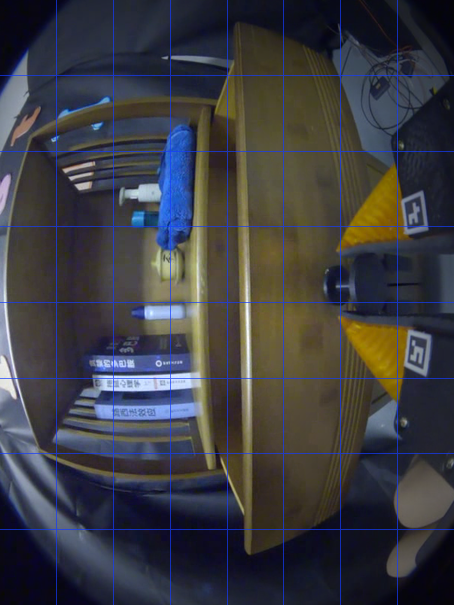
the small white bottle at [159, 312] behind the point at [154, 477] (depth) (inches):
9.3
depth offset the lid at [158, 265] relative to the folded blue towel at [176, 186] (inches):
8.1
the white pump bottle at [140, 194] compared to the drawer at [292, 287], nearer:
drawer
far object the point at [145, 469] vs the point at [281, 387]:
point at [145, 469]
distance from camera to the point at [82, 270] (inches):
22.0
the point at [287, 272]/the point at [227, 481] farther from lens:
point at [227, 481]
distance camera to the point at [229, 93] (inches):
8.8
